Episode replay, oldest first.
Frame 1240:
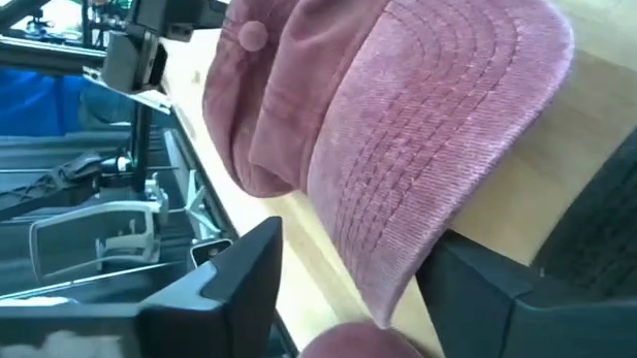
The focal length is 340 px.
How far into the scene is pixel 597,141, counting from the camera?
11.2 cm

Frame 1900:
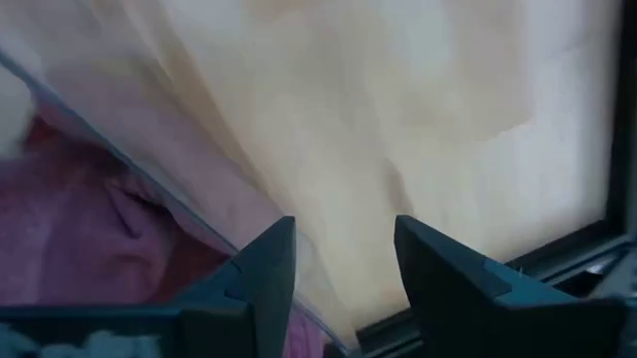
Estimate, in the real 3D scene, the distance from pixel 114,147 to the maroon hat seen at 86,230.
4.2 cm

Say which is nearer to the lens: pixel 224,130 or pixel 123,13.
pixel 123,13

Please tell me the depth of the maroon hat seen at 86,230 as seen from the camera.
16.1 cm

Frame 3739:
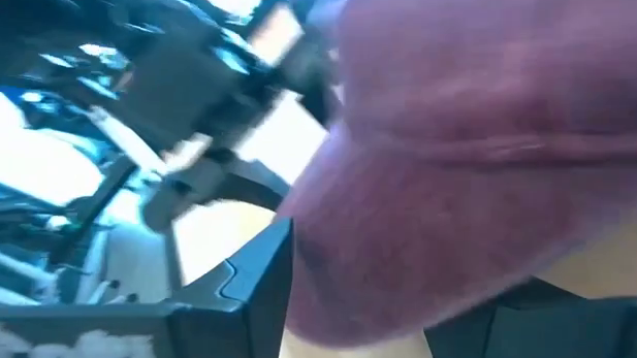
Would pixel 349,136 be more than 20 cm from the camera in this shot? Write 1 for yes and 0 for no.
0

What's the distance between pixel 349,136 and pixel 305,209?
2.5 cm

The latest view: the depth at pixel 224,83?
13.7 cm

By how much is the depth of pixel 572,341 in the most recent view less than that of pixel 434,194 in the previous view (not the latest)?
16.5 cm

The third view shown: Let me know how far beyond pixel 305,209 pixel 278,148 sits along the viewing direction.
22.1 cm

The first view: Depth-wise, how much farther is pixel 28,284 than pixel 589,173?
193.9 cm

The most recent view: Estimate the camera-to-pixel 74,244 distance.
58.0 cm

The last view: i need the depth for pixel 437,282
7.9 cm

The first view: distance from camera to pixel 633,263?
10.4 cm

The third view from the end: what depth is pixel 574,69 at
11.5 cm

